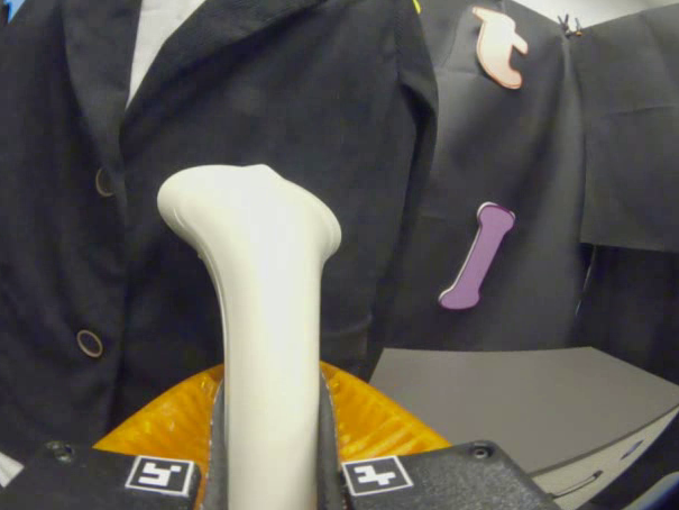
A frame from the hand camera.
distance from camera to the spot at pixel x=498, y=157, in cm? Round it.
~80cm
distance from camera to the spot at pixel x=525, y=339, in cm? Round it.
~89cm
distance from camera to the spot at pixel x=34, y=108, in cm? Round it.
~17cm
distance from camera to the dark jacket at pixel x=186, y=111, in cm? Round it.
~21cm
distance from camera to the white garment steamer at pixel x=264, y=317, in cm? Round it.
~12cm
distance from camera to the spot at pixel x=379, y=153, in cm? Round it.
~25cm
